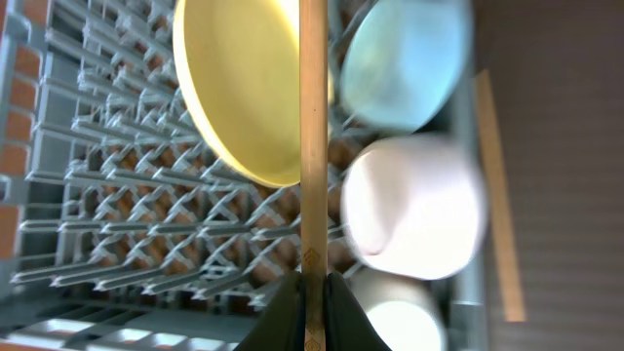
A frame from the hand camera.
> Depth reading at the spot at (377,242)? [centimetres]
Approx. 23.3 centimetres
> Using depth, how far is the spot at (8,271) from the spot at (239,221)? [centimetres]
Approx. 26.7 centimetres
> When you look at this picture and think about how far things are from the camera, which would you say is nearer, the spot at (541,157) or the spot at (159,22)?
The spot at (541,157)
